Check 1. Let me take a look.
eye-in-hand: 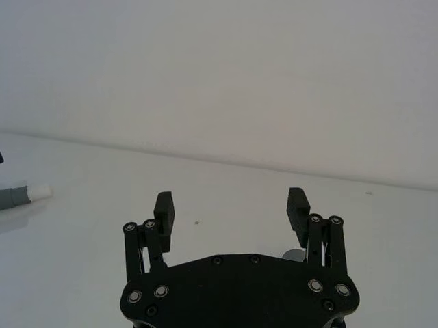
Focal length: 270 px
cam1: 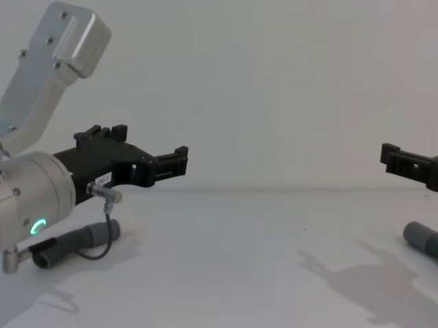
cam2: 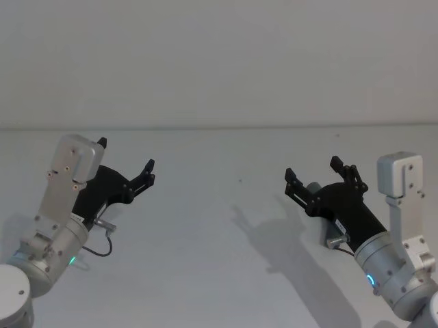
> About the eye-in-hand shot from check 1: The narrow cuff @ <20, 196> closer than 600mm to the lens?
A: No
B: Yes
B
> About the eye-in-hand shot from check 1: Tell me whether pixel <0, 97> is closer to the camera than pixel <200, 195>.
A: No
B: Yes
A
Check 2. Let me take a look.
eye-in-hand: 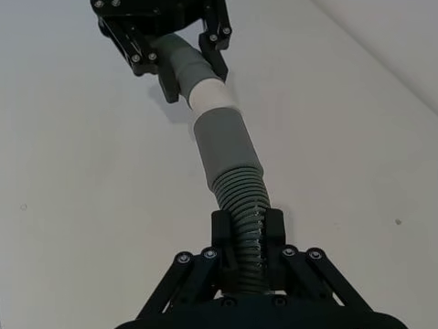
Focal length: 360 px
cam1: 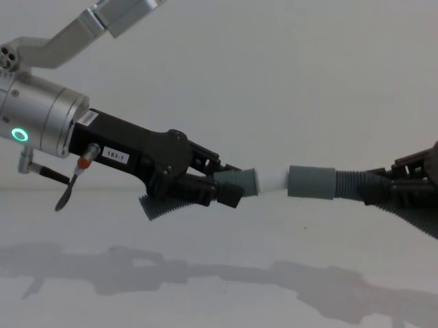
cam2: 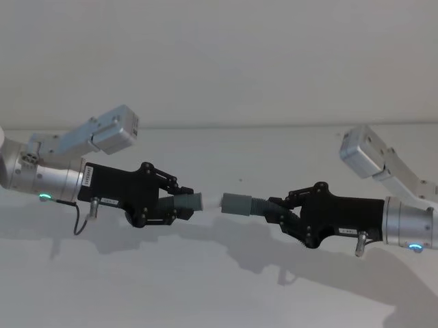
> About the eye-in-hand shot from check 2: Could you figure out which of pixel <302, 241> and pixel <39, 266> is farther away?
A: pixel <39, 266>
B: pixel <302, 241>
B
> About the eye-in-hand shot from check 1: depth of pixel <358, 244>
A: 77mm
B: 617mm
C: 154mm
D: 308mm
D
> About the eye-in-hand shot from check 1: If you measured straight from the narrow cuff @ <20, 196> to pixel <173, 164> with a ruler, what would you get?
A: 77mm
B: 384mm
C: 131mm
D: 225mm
D
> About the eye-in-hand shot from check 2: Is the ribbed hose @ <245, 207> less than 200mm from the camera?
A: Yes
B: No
A
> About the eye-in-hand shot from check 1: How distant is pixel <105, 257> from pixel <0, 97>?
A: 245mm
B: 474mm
B
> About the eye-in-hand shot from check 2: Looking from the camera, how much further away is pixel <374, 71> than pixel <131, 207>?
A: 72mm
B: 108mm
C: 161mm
C
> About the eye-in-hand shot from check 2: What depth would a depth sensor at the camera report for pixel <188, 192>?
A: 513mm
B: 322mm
B
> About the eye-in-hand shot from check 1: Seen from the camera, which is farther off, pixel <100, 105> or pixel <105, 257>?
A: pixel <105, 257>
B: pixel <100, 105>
B
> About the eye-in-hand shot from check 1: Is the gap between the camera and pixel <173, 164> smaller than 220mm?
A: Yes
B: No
B
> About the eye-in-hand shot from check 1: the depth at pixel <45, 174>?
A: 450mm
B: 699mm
A
